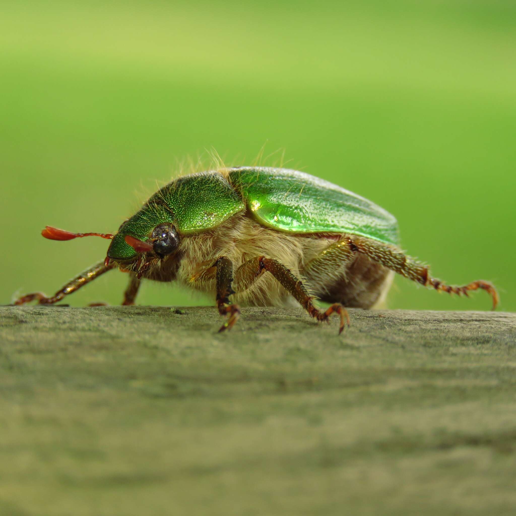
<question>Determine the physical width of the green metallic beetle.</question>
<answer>7 mm</answer>
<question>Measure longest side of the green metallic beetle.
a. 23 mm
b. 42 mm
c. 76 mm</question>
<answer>a</answer>
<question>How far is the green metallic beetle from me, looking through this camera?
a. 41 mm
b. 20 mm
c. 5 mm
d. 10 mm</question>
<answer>a</answer>
